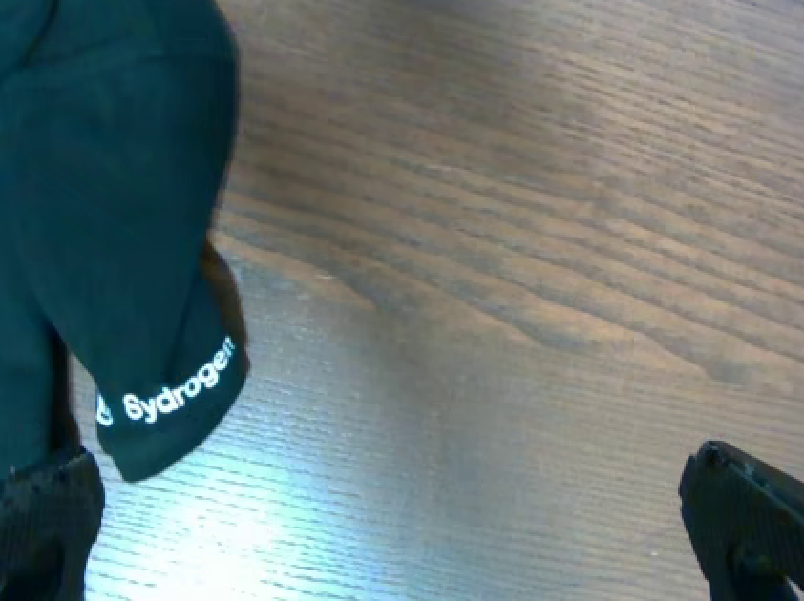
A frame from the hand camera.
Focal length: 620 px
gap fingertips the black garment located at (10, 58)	24.1 cm
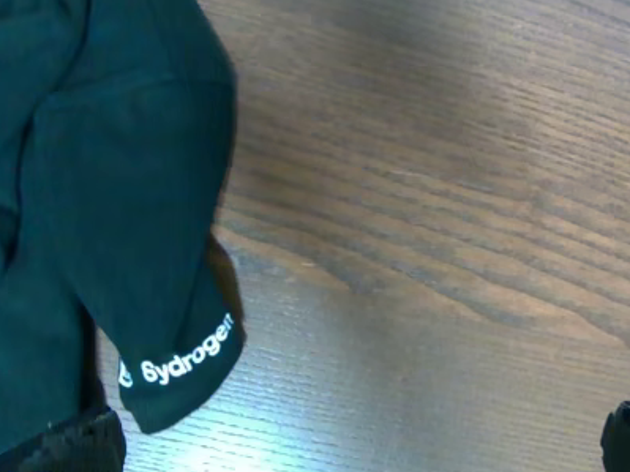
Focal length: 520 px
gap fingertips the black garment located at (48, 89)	23.9 cm
